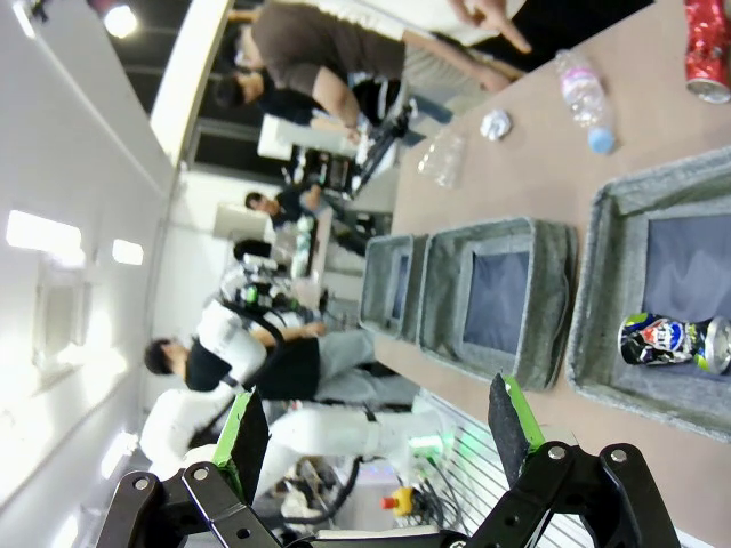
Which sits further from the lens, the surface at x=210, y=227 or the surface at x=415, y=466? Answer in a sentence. For the surface at x=415, y=466 versus the surface at x=210, y=227, the deeper object is the surface at x=210, y=227.
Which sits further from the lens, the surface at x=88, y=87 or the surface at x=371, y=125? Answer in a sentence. For the surface at x=371, y=125 versus the surface at x=88, y=87, the deeper object is the surface at x=88, y=87.
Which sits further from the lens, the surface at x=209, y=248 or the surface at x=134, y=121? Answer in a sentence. For the surface at x=134, y=121 versus the surface at x=209, y=248, the deeper object is the surface at x=209, y=248.
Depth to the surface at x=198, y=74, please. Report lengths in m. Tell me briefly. The depth of the surface at x=198, y=74 is 5.32 m.
